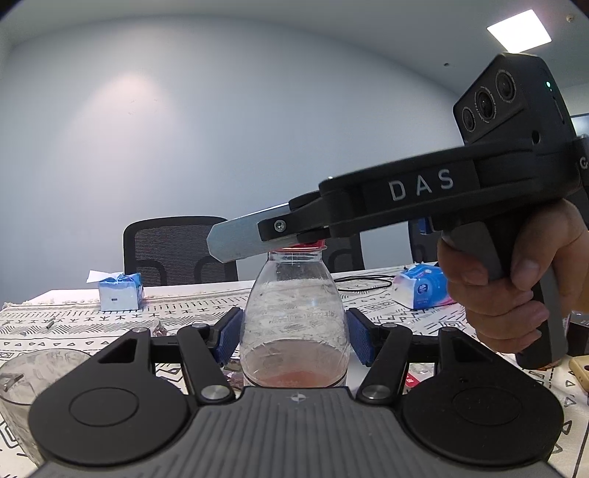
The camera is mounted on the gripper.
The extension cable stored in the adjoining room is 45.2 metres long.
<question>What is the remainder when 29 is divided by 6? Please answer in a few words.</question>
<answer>The remainder is 5</answer>
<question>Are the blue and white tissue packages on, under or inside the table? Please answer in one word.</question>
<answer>On</answer>
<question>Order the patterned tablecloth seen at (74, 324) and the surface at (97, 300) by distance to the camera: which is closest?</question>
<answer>The patterned tablecloth seen at (74, 324) is closest.</answer>
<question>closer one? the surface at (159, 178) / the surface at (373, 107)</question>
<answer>I'd say the surface at (159, 178).</answer>
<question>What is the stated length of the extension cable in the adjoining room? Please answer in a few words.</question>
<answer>45.2 metres</answer>
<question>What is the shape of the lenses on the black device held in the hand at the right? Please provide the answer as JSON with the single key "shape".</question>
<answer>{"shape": "round"}</answer>
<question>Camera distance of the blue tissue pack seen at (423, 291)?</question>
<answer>The blue tissue pack seen at (423, 291) sits about 53.4 cm away.</answer>
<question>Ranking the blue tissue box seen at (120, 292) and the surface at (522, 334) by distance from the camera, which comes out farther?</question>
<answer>The farther one is the blue tissue box seen at (120, 292).</answer>
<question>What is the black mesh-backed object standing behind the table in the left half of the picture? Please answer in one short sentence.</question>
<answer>It is an office chair.</answer>
